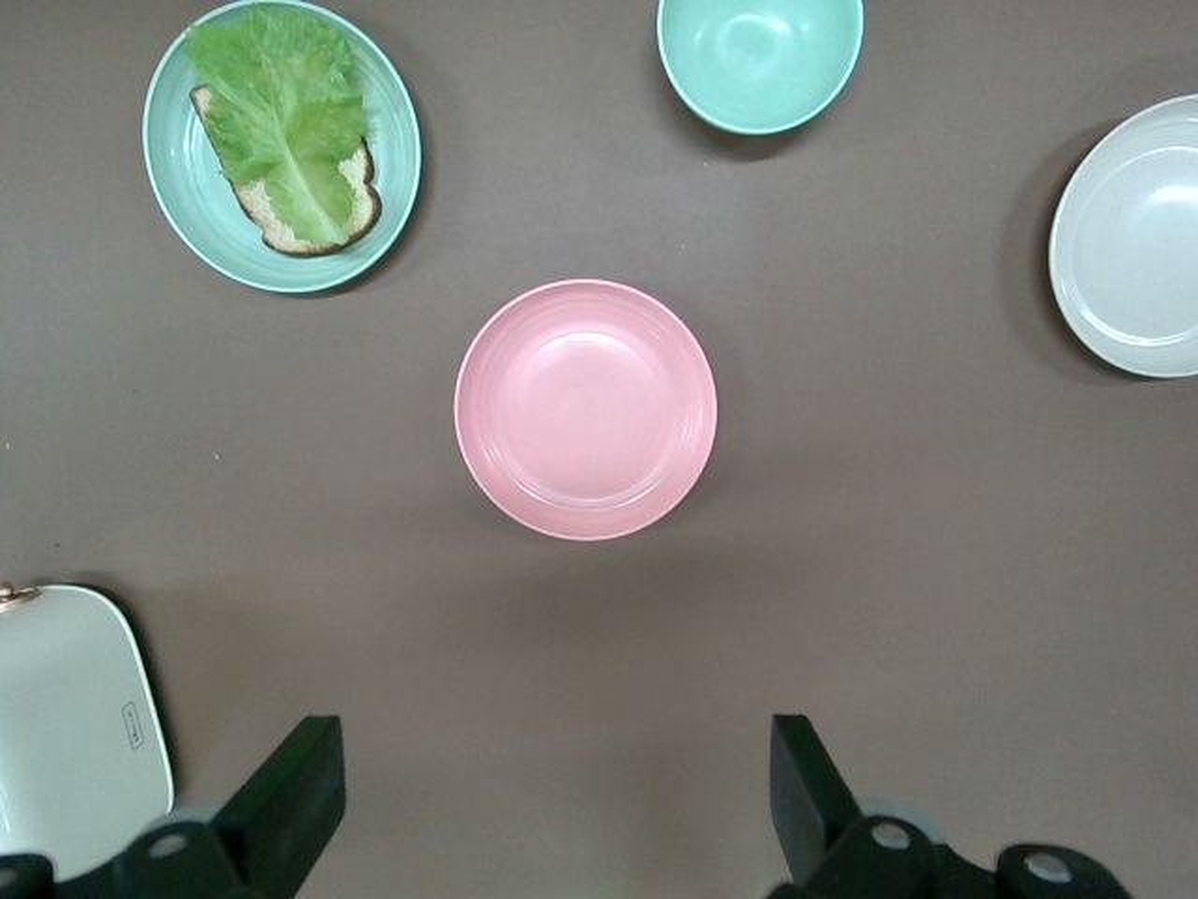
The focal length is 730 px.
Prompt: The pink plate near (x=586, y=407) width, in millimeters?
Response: 200 mm

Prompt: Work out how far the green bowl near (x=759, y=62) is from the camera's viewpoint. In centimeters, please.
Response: 51 cm

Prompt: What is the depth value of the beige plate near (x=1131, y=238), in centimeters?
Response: 53 cm

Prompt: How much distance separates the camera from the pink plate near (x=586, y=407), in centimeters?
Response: 57 cm

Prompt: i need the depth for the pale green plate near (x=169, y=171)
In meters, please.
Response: 0.53 m

